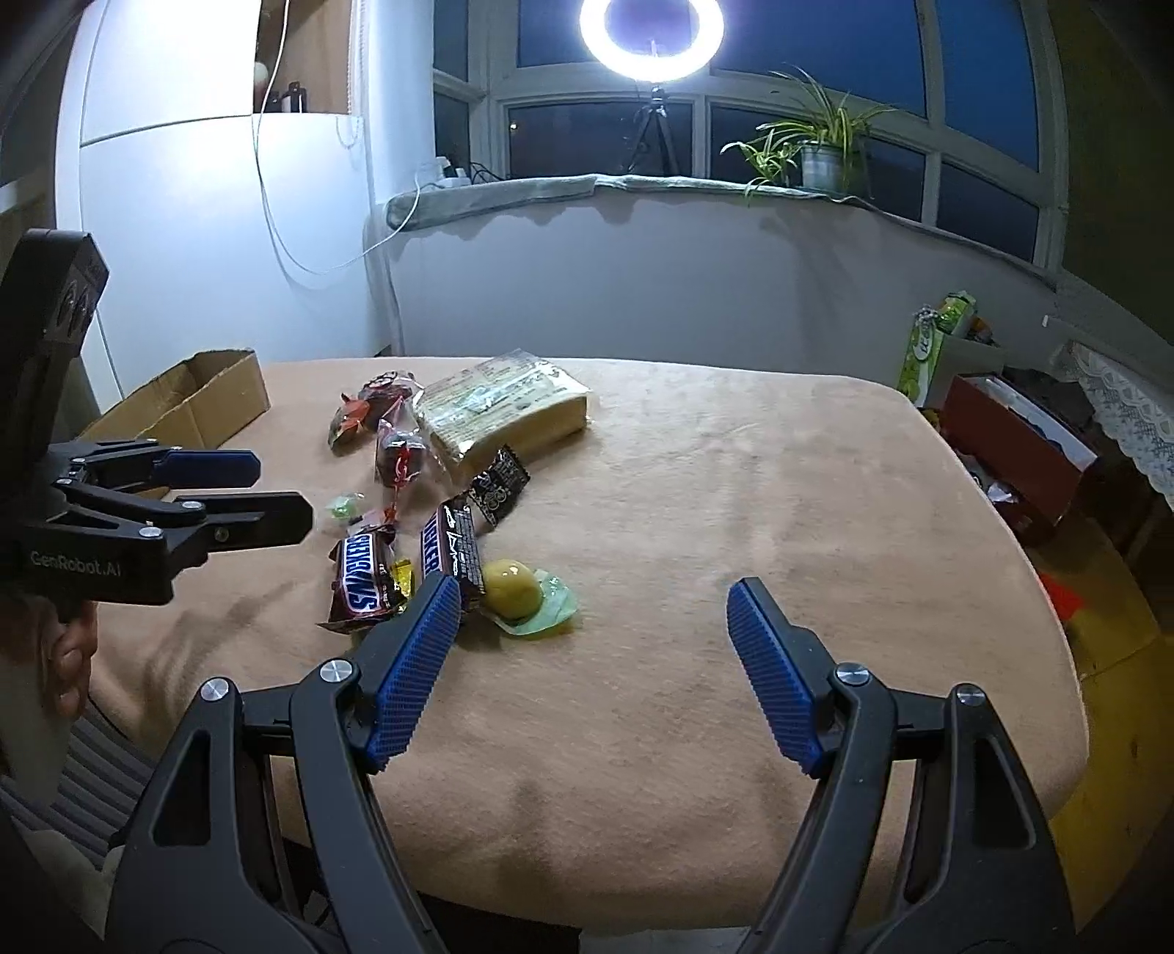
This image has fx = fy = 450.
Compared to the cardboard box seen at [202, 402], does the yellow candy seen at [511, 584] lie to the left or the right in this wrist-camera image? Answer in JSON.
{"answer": "right"}
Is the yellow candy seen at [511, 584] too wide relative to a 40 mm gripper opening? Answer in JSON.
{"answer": false}
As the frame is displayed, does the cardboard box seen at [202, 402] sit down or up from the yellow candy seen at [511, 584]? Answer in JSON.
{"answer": "up"}
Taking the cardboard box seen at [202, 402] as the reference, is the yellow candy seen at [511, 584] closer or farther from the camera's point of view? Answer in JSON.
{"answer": "closer"}
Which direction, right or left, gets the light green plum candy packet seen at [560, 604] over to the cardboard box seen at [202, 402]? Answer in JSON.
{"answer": "left"}
